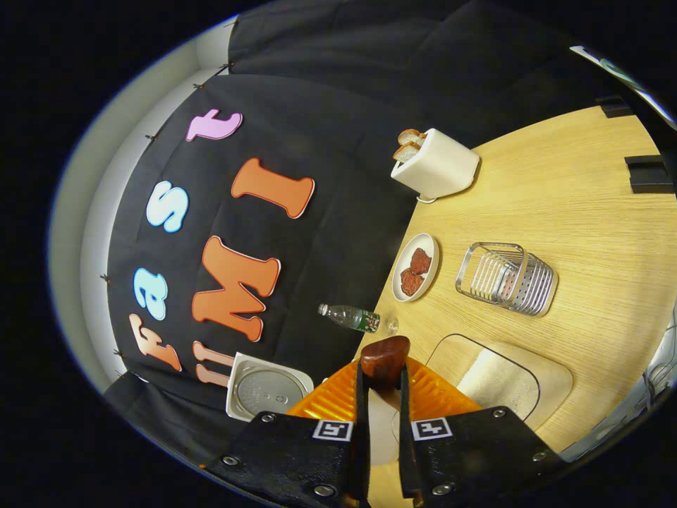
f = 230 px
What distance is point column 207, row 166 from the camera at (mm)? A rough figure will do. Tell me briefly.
701 millimetres, roughly.
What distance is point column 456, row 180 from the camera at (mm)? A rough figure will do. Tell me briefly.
428 millimetres, roughly.
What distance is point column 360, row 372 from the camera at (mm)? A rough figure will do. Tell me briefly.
111 millimetres, roughly.
